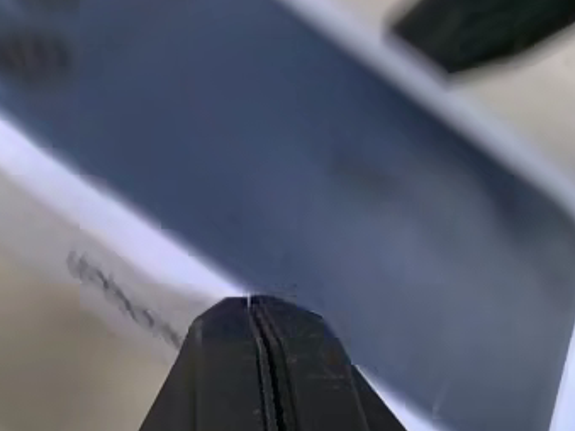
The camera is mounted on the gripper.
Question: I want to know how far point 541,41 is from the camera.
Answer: 0.174 meters.

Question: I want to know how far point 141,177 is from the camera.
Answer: 0.109 meters.

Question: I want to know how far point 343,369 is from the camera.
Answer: 0.073 meters.

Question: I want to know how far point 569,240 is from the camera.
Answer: 0.160 meters.

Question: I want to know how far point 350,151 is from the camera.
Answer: 0.136 meters.

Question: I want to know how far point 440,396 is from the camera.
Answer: 0.117 meters.

